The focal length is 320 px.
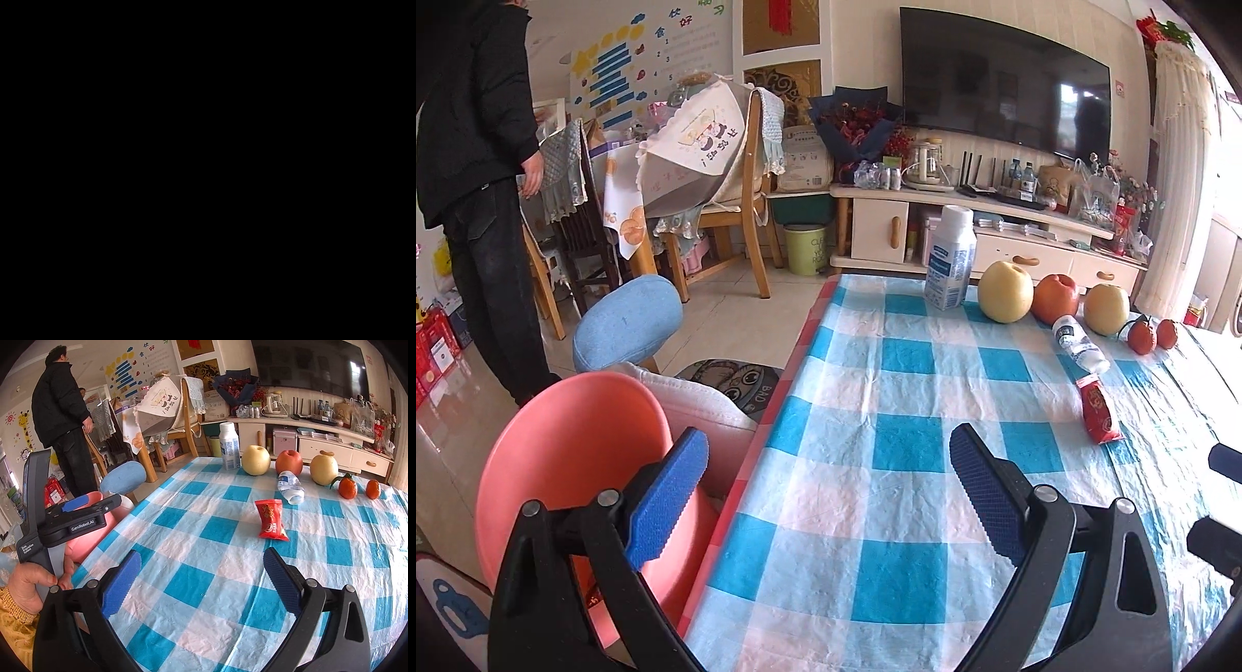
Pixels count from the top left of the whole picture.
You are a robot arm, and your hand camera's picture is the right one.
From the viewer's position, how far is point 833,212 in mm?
1389

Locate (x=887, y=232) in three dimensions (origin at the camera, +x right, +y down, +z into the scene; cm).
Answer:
(24.4, -47.9, 132.4)

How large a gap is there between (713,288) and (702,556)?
148.9cm

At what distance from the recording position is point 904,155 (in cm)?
128.0

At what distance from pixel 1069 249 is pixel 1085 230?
150 mm

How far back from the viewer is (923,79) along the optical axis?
3.504 feet

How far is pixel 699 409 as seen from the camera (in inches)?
10.06

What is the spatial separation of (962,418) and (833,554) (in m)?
0.16

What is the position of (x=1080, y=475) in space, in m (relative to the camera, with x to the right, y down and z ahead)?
(0.210, 0.112, 0.188)

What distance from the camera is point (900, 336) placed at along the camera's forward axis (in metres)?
0.36

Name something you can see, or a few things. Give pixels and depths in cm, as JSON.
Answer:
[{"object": "wrapper", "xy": [1097, 413], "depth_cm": 21.3}, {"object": "pink bin", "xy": [571, 440], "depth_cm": 21.4}, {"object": "blue stool", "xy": [627, 323], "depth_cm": 44.8}, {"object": "white cushion", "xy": [695, 398], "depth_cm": 26.0}, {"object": "crushed bottle", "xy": [1079, 345], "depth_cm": 30.3}]

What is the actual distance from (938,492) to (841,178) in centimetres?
139.0

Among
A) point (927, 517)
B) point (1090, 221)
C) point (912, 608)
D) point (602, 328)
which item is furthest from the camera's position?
point (1090, 221)

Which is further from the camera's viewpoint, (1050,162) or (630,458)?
(1050,162)

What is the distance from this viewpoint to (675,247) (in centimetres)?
125.7

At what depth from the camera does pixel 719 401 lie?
0.26m

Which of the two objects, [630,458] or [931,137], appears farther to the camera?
[931,137]

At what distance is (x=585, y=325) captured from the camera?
38.1 cm
